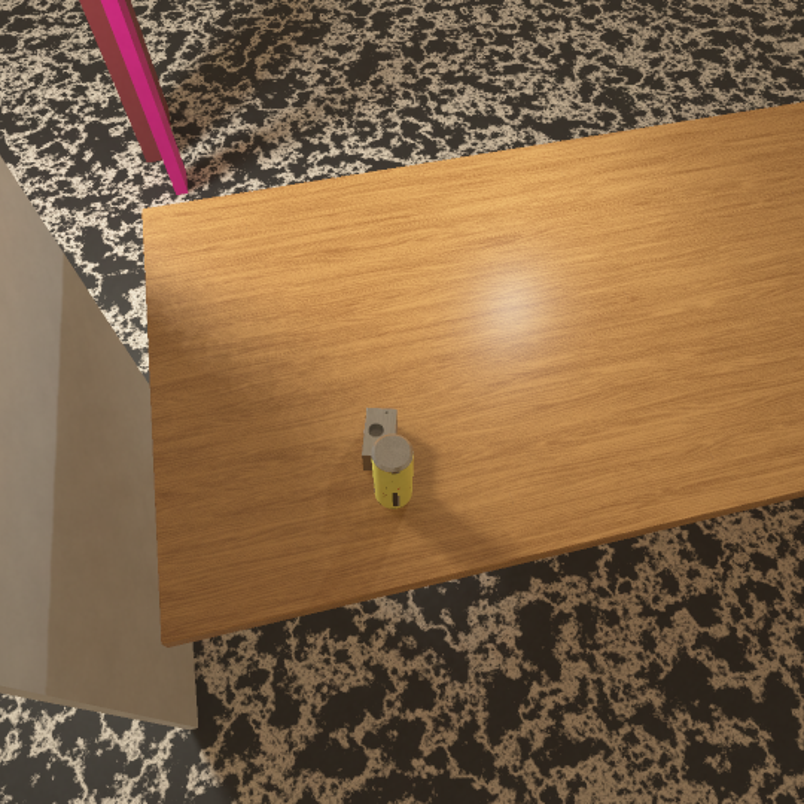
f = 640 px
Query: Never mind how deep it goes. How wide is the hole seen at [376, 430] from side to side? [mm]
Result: 22
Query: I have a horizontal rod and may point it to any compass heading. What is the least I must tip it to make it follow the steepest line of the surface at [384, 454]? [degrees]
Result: 1
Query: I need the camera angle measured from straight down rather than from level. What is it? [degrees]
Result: 30
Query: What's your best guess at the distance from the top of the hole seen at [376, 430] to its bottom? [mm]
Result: 16
